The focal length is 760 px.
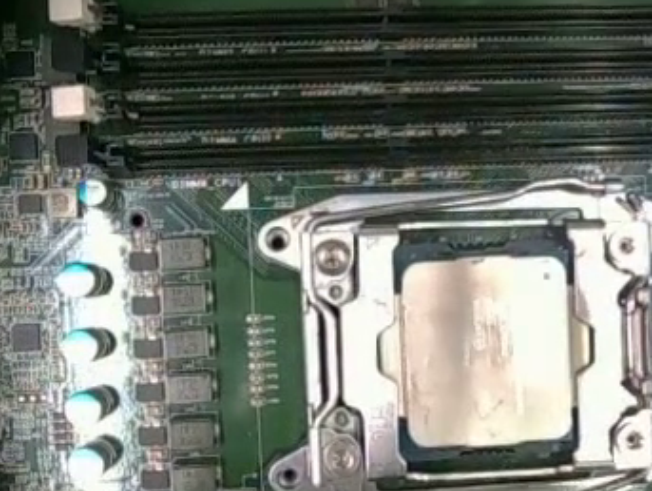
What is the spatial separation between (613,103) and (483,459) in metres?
0.09

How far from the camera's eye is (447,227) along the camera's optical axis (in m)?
0.18

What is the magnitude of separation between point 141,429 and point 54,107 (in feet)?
0.24

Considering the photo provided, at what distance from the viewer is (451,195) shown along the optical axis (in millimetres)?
181

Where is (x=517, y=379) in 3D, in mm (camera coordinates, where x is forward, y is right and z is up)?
(172, 45, -31)

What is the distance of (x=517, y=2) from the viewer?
0.607 ft

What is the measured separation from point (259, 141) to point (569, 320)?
3.31 inches

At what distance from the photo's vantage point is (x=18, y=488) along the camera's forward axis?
175 mm

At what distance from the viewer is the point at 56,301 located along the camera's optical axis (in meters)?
0.18

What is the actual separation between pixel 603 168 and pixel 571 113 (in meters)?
0.02

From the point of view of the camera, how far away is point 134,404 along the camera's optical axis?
177 millimetres

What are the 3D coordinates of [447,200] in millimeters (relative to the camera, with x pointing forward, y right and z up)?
(180, 29, 10)

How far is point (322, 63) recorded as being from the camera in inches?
7.16

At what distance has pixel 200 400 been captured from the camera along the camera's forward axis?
0.558ft
